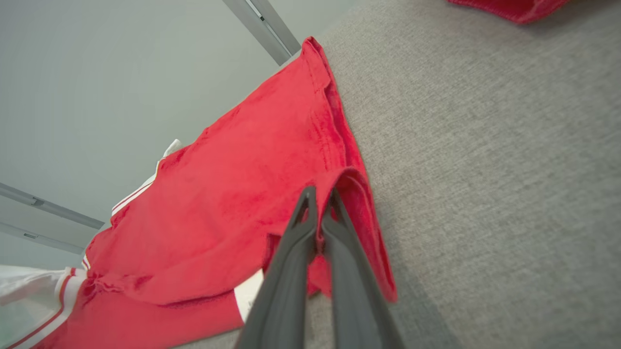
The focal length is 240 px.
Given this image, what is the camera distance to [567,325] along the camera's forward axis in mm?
65

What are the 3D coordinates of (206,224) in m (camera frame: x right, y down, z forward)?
(-0.082, 0.041, 0.189)

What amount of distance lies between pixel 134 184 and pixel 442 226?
1010 millimetres

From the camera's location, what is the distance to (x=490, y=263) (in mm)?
83

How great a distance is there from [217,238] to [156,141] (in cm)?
70.6

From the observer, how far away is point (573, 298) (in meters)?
0.067

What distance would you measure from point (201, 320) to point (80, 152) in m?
0.886

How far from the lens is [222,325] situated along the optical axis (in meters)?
0.133

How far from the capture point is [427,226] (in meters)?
0.101

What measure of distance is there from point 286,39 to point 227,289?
59.7cm

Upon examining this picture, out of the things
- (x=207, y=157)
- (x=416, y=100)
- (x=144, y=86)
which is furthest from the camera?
(x=144, y=86)

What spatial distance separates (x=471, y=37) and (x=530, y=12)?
0.107ft

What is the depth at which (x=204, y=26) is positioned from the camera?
53.7cm

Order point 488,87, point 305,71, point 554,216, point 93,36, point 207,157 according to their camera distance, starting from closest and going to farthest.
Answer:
point 554,216 < point 488,87 < point 305,71 < point 207,157 < point 93,36

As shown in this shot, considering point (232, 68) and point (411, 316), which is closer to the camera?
point (411, 316)

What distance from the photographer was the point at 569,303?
6.7 centimetres

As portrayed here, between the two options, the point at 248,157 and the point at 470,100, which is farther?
the point at 248,157

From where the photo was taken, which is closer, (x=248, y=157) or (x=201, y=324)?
(x=201, y=324)

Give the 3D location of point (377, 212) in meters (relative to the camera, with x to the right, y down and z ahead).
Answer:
(0.033, 0.019, 0.116)

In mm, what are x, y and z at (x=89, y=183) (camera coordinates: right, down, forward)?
(-776, 38, 813)

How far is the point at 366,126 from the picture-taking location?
15.0cm

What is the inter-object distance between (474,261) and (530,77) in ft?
0.292

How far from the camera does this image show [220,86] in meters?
0.638
